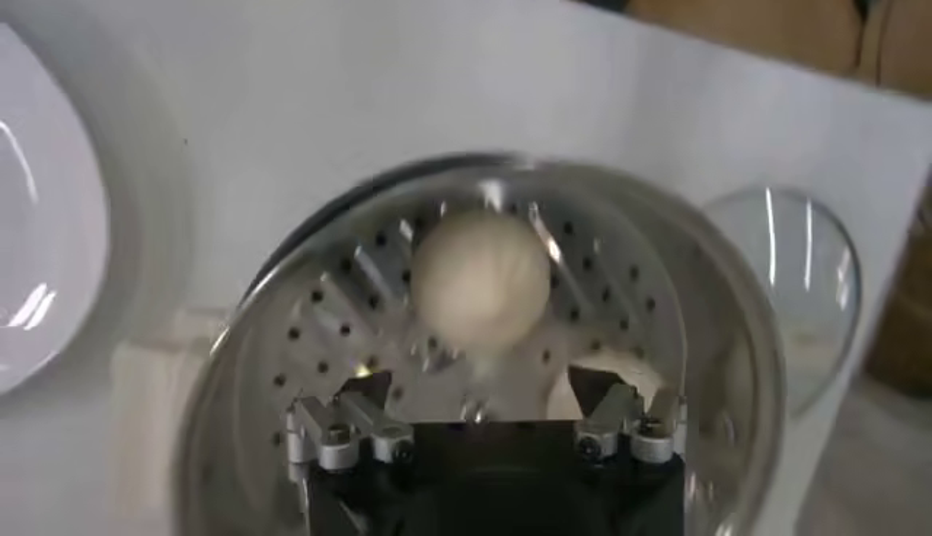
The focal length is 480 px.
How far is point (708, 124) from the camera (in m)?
0.457
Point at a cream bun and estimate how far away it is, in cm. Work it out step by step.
Position in the image: (481, 278)
Endpoints: (431, 330), (530, 230)
Size in pixels = sqrt((530 - 431)^2 + (330 - 230)^2) = 141 px
True size ≈ 7.1 cm
Distance from the camera = focal length * true size / size in pixels = 480 * 7.1 / 141 = 24.2 cm
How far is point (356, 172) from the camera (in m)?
0.391
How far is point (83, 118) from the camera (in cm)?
33.7
